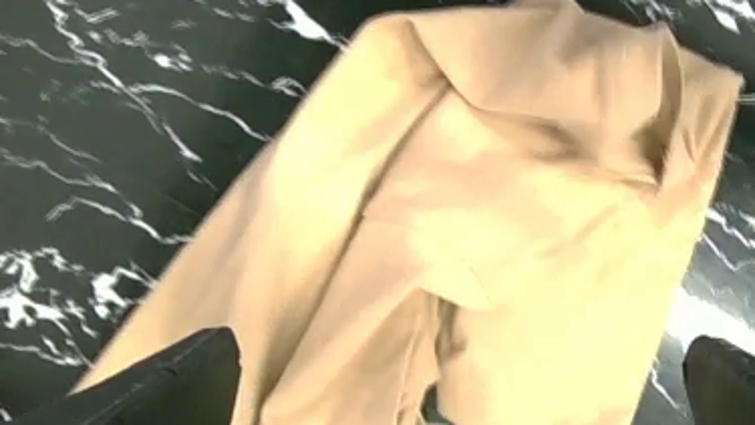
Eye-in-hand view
(1) you're the gripper. is the tan cloth near (472,218) less than 0.3 meters from your fingertips? Answer in JSON.
Solution: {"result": true}
